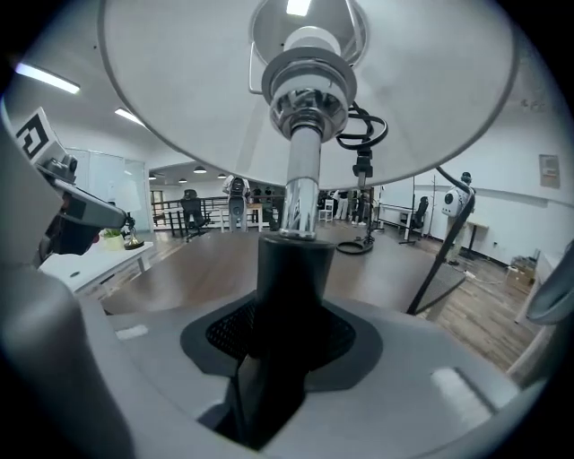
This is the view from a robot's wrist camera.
Q: Please report the distance between the lens and the chrome tube at column 303, row 185. Measure in cm. Round it.
A: 7
Q: Please report the distance between the lens and the spot at pixel column 369, row 276. Measure in cm. Round it.
A: 37
Q: Please report the distance between the lens and the spot at pixel column 173, row 143. Measure in cm. Round it.
A: 10
Q: Please report the distance between the lens and the spot at pixel column 401, row 232. Measure in cm. Round it.
A: 308
Q: Please report the distance between the lens and the spot at pixel column 219, row 260. Measure in cm. Round it.
A: 48
